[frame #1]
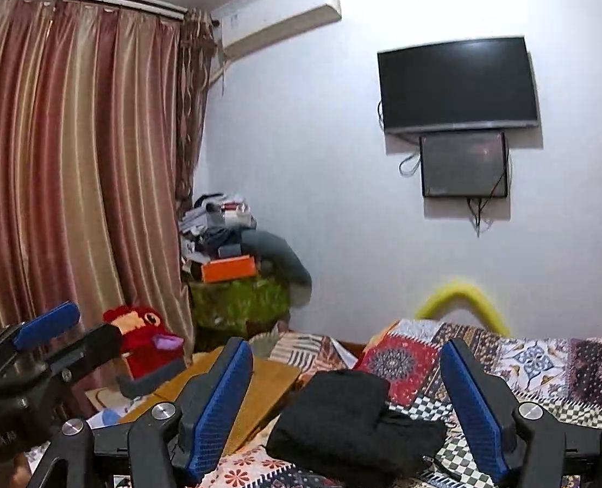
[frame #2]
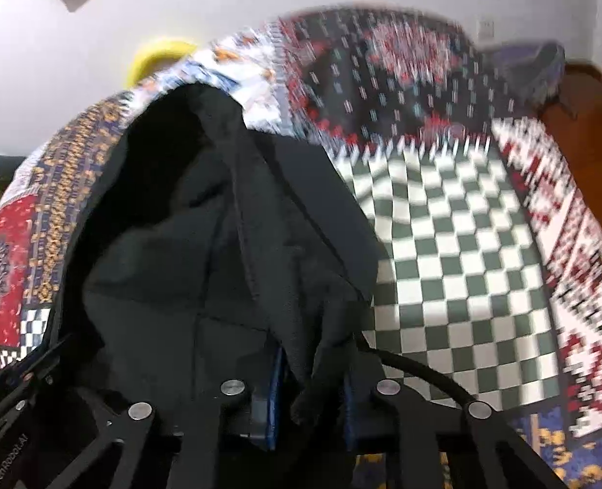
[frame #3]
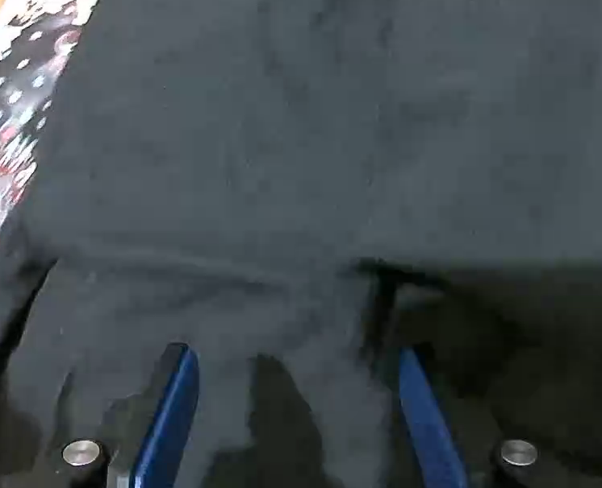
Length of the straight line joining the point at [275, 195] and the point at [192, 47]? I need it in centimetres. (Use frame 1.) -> 124 cm
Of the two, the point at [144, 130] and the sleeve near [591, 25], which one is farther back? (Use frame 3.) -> The point at [144, 130]
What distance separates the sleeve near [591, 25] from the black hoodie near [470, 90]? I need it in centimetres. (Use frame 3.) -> 5 cm
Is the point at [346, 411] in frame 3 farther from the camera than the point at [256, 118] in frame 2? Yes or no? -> No
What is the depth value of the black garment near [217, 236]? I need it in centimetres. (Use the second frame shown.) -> 16 cm
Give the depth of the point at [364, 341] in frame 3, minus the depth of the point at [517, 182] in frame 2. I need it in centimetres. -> -4 cm
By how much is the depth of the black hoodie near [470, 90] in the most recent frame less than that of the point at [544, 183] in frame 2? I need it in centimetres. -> 4 cm
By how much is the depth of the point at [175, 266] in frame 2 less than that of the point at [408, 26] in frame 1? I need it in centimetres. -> 122 cm
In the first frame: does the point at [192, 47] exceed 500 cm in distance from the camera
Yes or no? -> No
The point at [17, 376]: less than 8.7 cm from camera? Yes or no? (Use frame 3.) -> No
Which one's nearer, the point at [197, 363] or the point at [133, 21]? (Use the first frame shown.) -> The point at [197, 363]
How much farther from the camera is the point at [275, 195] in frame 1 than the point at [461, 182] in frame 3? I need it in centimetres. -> 186 cm
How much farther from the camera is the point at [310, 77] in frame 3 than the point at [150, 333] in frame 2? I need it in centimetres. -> 3 cm
